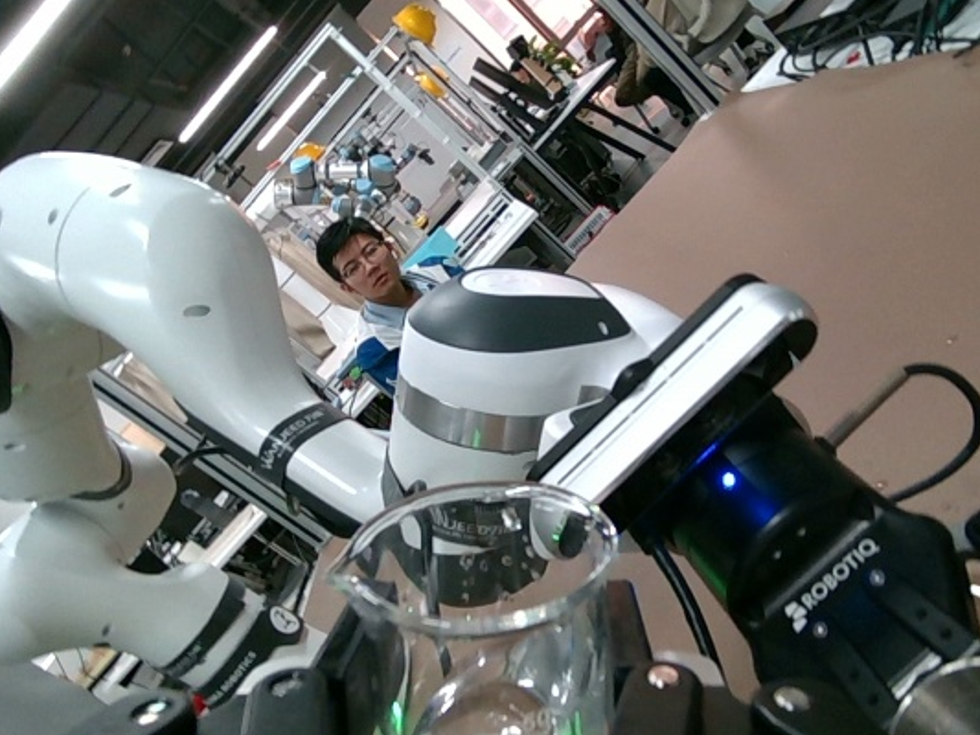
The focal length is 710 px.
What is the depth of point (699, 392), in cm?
19.2
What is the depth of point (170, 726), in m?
0.10
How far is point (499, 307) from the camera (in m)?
0.26
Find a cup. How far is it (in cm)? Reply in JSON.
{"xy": [475, 581], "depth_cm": 15.3}
